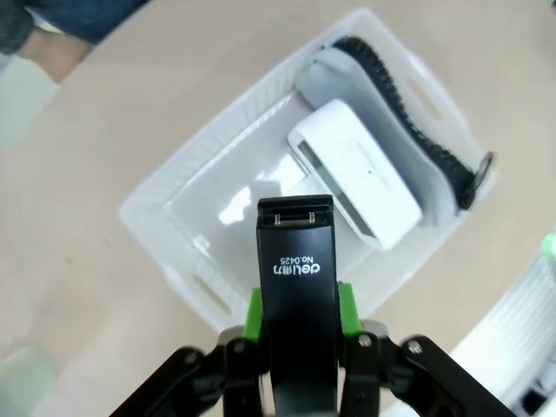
Taking 300 millimetres as the threshold, is the black stapler at column 297, row 261 beyond it from the camera? no
Taking 100 millimetres as the threshold, is point column 29, row 315 beyond it from the camera? yes
Taking 400 millimetres as the threshold, is point column 328, row 36 beyond it from the camera? no
Taking 160 millimetres as the threshold, is point column 427, row 220 beyond it from the camera? yes
Taking 190 millimetres as the threshold, is point column 359, row 338 beyond it from the camera? no
Taking 200 millimetres as the threshold, is point column 120, row 81 beyond it from the camera? yes
